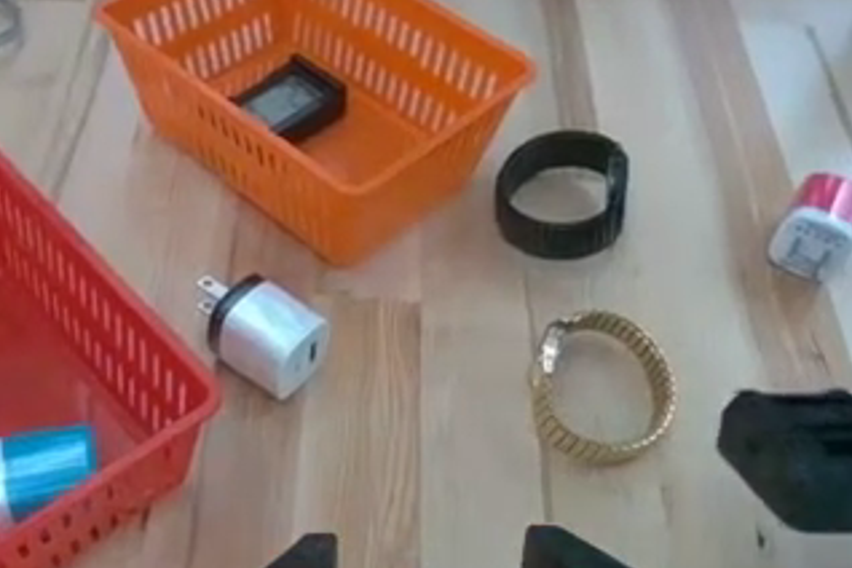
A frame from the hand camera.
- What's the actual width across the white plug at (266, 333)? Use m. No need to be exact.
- 0.03 meters
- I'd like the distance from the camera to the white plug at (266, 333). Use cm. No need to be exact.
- 30 centimeters
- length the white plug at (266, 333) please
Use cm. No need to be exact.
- 5 centimeters
